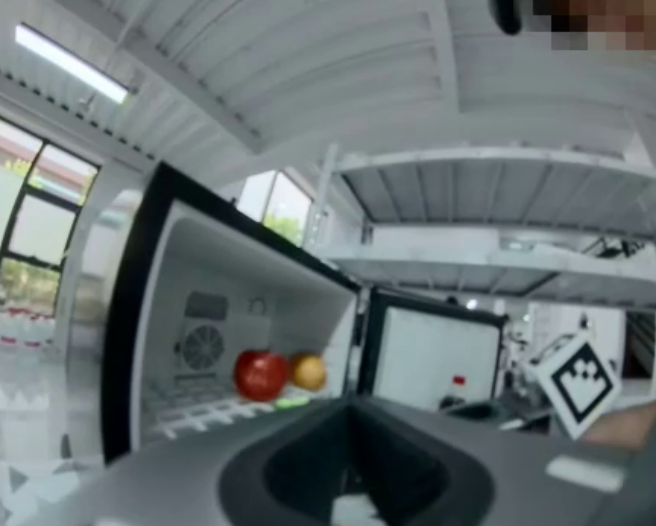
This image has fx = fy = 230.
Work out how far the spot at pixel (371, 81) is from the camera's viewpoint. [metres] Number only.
1.501
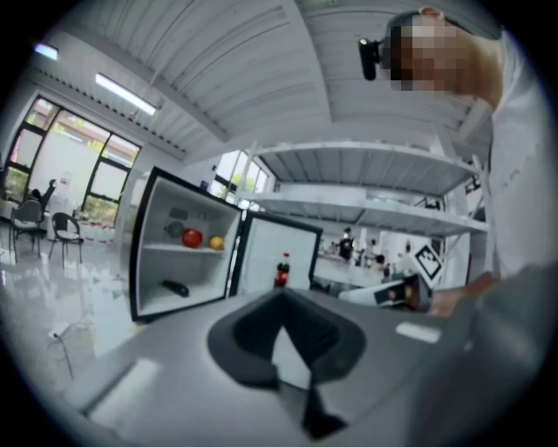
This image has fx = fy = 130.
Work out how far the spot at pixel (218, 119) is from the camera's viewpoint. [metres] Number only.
1.824
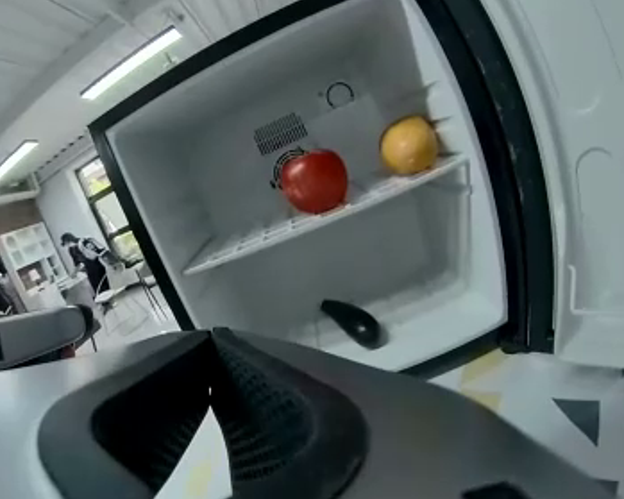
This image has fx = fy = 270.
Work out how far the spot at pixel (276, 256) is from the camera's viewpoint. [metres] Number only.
0.512
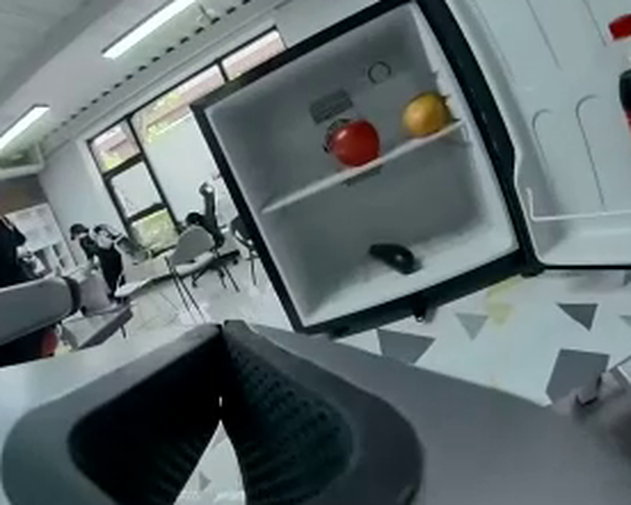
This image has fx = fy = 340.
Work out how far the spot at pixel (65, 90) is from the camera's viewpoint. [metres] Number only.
2.738
